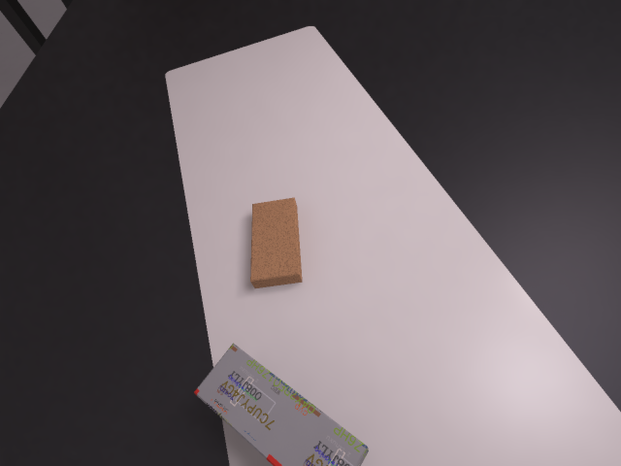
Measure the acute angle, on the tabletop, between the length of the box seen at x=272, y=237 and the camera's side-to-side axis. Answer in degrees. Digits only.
86

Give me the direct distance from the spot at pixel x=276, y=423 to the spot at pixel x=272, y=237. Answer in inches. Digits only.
5.4

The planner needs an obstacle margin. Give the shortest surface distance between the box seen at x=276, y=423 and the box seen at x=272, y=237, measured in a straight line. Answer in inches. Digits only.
2.1

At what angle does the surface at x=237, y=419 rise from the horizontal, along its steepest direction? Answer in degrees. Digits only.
0

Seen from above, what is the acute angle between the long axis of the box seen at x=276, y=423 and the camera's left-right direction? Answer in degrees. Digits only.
36

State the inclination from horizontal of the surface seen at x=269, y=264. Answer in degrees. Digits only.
0

